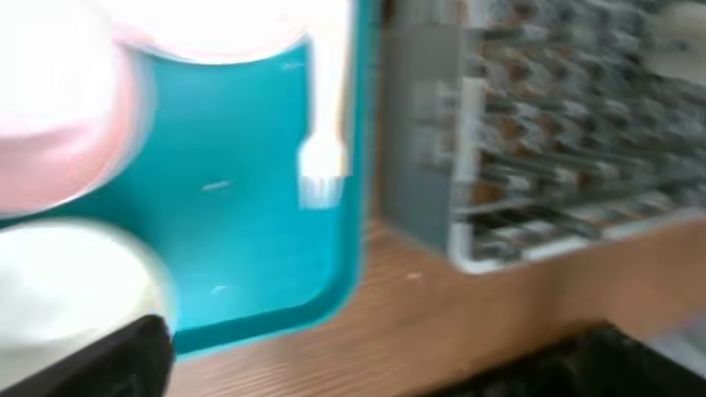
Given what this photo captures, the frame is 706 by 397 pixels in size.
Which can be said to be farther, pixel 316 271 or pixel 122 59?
pixel 316 271

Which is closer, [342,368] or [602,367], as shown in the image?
[602,367]

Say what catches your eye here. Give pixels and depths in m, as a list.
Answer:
- pink bowl [18, 113]: 0.251 m

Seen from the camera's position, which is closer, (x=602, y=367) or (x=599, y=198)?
(x=602, y=367)

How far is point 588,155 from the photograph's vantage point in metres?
0.448

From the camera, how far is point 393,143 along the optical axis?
0.345 meters

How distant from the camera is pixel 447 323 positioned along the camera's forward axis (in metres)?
0.452

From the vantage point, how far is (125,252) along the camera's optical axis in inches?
11.53

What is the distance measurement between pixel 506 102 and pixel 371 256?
0.185 m

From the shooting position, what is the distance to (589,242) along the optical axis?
1.174 ft

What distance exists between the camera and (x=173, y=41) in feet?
0.855

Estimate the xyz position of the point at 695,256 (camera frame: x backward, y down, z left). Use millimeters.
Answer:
(-658, 89, -528)

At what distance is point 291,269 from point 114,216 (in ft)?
0.424

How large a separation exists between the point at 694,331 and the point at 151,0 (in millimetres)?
1072

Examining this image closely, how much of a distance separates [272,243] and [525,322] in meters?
0.327

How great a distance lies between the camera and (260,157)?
32.0 cm

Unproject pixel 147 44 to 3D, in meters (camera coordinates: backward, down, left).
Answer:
(-0.254, -0.087, 0.116)

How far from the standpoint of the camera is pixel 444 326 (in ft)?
1.479
